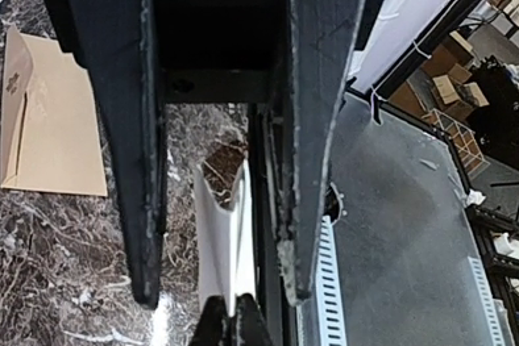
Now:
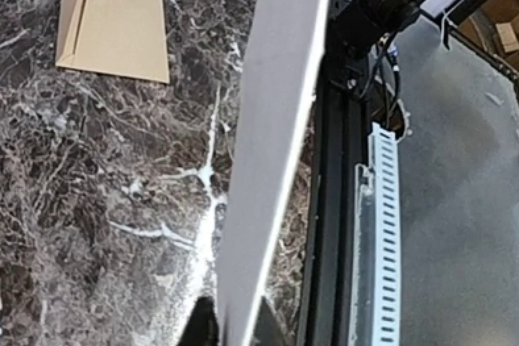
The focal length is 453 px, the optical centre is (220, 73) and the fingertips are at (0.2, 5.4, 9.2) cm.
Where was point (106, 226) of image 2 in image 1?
[61, 336]
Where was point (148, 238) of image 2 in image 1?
[100, 343]
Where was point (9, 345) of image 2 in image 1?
out of view
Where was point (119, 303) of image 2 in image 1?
out of view
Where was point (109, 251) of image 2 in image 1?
out of view
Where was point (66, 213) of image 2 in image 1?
[23, 326]
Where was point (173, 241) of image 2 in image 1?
[124, 344]
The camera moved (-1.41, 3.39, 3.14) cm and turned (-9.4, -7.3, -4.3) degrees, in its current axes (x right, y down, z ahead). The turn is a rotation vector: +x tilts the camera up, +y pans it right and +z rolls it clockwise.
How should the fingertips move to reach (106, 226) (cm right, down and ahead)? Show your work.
Match in image 1: (61, 336)
Lens distortion: too large to triangulate
Estimated depth ≈ 32.3 cm
Right of the camera ≈ -8.7 cm
Down from the camera ≈ 11.7 cm
Offset = (right, down, depth) − fingertips = (-8.7, 11.7, 32.3) − (0.2, 5.4, 9.2) = (-8.9, 6.3, 23.1) cm
Is that point where the fingertips would close? no
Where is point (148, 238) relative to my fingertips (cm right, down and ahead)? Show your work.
Match in image 1: (100, 343)
Lens distortion: too large to triangulate
Estimated depth ≈ 33.4 cm
Right of the camera ≈ -5.7 cm
Down from the camera ≈ 12.9 cm
Offset = (right, down, depth) − fingertips = (-5.7, 12.9, 33.4) − (0.2, 5.4, 9.2) = (-5.9, 7.5, 24.2) cm
Is that point where the fingertips would close? no
